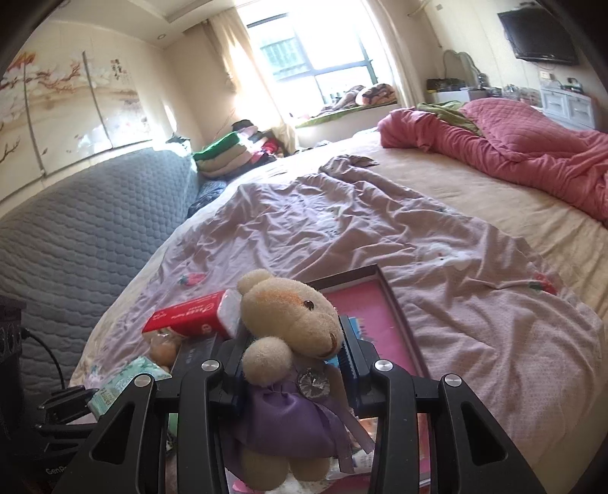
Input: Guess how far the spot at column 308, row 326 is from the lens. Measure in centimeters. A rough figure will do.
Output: 9
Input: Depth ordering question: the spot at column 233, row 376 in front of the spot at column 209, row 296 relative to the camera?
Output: Yep
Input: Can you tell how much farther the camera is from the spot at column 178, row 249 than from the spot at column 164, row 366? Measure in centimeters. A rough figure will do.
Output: 46
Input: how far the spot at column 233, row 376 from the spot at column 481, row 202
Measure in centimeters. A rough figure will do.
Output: 60
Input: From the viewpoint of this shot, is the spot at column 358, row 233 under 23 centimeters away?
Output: Nope
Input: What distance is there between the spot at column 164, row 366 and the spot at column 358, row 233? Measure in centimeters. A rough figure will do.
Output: 42
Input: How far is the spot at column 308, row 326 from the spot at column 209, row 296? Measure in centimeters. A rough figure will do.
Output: 31
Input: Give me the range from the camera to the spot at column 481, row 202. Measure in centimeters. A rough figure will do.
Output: 42
